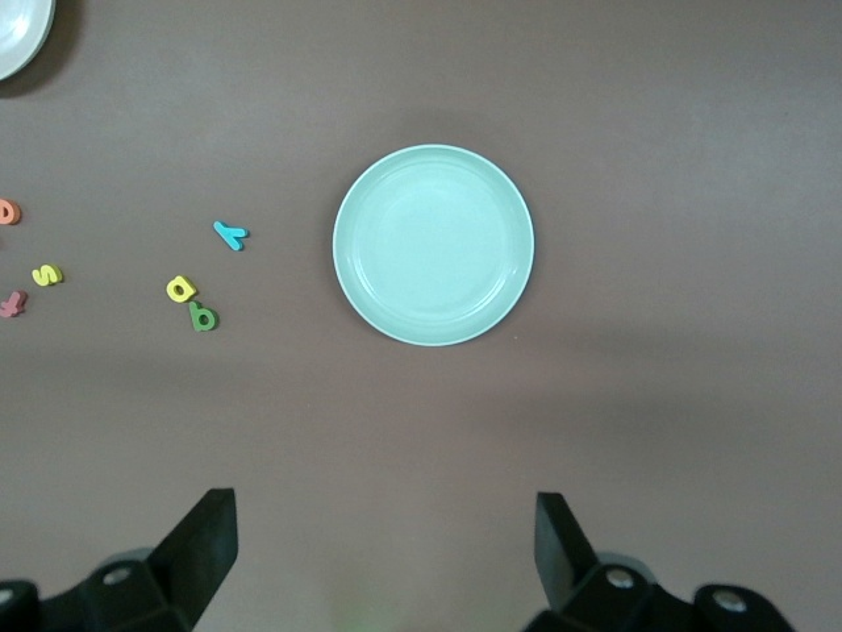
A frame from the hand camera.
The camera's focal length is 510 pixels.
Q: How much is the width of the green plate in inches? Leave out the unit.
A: 7.8
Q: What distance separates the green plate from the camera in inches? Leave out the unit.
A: 20.5
